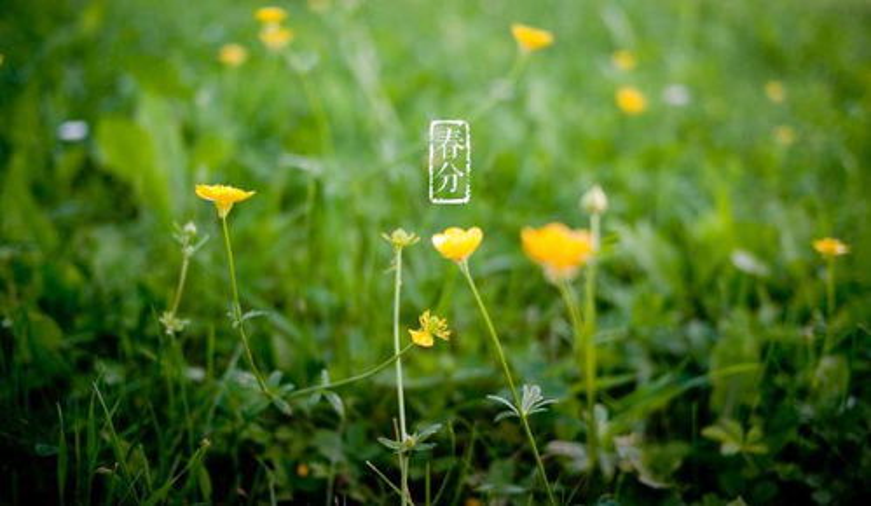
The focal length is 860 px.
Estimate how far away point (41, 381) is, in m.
0.41
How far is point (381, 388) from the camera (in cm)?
44.4
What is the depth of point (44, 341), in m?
0.42
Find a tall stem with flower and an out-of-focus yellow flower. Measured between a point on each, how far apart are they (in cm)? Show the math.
Tall stem with flower: at (562, 271), depth ≈ 29.7 cm
Out-of-focus yellow flower: at (557, 248), depth ≈ 29.2 cm
Difference across the image ≈ 0.8 cm
Depth difference = 29.7 - 29.2 = 0.5 cm
Total distance = sqrt(difference across the image^2 + depth difference^2) = sqrt(0.8^2 + 0.5^2) = 0.9 cm
